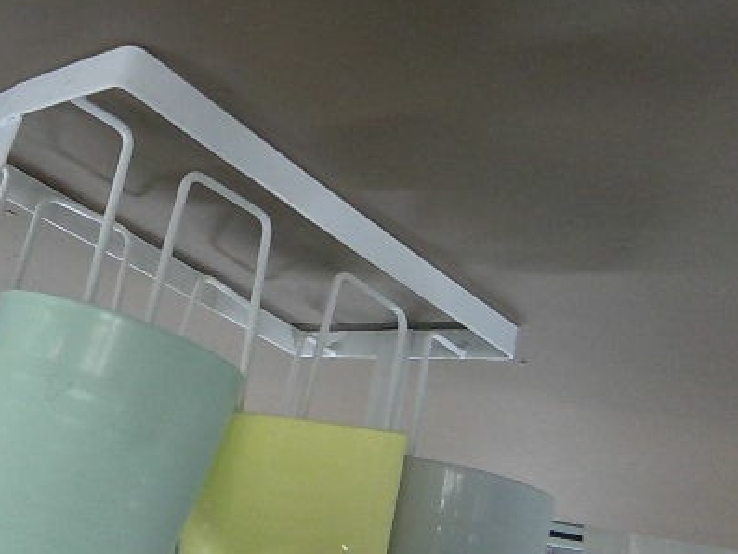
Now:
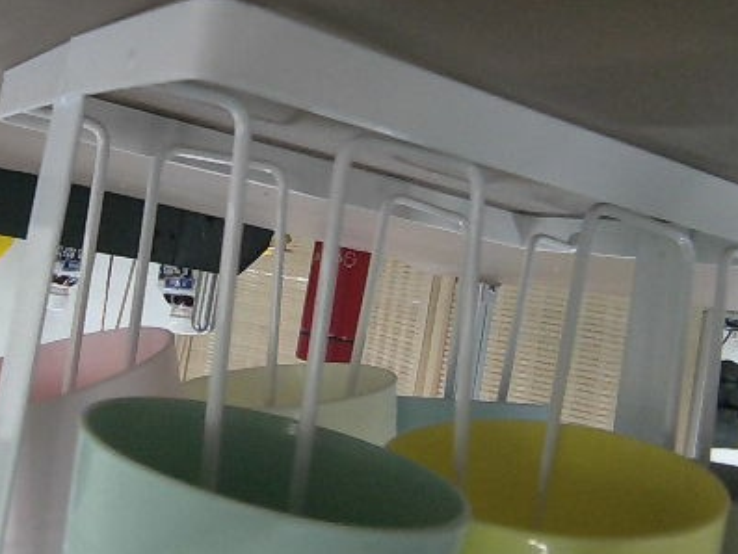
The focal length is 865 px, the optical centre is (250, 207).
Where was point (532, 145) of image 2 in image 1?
[301, 191]
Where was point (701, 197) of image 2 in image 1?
[404, 261]
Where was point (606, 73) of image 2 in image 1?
[341, 132]
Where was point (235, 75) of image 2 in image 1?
[137, 90]
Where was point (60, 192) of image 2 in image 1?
out of view
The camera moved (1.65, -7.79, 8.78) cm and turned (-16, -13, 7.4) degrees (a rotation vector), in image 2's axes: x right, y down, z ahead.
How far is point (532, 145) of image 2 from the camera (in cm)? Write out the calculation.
Match in image 1: (301, 191)
Lens distortion: small
Corrected for the turn = (301, 191) rotated by (16, 13, -7.4) degrees = (493, -86)
Disparity in y = -86 - 145 = -231 px
Pixels from centre = -86 - 207 = -293 px
Depth = (focal length * move down - pixels from centre * move ahead) / disparity = (865 * (-7.79) - (-293) * 8.78) / (-231) = (-6738.35 - (-2572.54)) / (-231) = -4165.81 / (-231) = 18.0 cm
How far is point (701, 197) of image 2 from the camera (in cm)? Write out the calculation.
Match in image 1: (404, 261)
Lens distortion: small
Corrected for the turn = (404, 261) rotated by (16, 13, -7.4) degrees = (617, -25)
Disparity in y = -25 - 197 = -222 px
Pixels from centre = -25 - 207 = -232 px
Depth = (focal length * move down - pixels from centre * move ahead) / disparity = (865 * (-7.79) - (-232) * 8.78) / (-222) = (-6738.35 - (-2036.96)) / (-222) = -4701.39 / (-222) = 21.2 cm
